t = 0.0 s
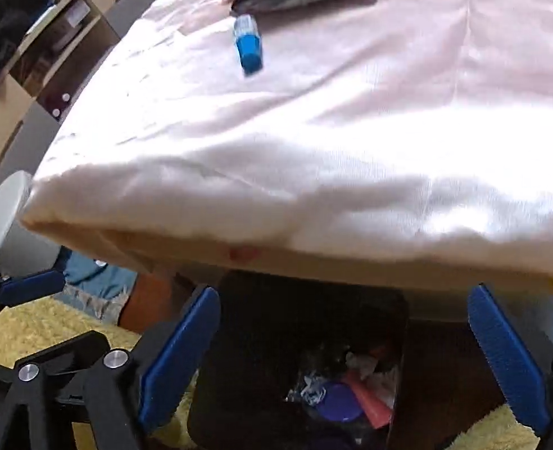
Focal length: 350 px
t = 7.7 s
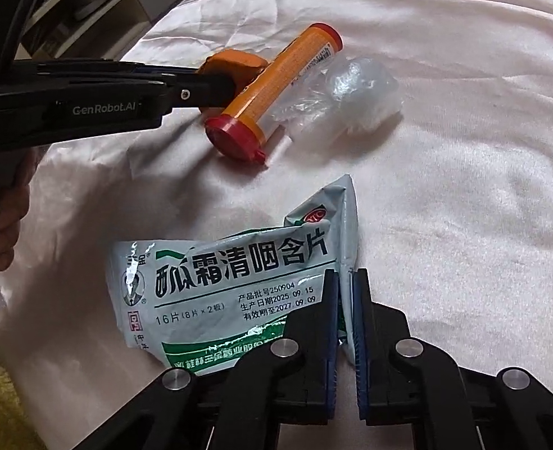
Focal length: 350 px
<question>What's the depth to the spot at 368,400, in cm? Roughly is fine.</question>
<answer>7cm</answer>
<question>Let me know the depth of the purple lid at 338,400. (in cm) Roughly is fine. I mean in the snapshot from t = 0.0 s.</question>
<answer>44cm</answer>
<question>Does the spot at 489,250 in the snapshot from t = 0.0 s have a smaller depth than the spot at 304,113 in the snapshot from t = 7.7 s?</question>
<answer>yes</answer>
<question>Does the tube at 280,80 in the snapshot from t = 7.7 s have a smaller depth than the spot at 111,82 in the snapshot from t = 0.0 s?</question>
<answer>yes</answer>
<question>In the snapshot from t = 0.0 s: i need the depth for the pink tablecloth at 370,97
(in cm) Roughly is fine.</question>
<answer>17cm</answer>
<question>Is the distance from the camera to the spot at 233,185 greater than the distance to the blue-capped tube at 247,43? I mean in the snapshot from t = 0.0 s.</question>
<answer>no</answer>
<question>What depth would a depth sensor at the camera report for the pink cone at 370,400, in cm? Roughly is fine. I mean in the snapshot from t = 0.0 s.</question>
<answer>42cm</answer>
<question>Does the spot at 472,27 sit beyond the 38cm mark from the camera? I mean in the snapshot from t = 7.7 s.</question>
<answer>no</answer>
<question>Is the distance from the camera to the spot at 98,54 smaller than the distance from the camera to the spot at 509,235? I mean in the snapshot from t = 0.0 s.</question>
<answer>no</answer>
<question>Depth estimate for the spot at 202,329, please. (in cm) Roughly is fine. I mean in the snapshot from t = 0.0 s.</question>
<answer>11cm</answer>
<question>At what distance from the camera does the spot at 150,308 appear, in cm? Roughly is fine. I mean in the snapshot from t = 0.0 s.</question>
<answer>71cm</answer>
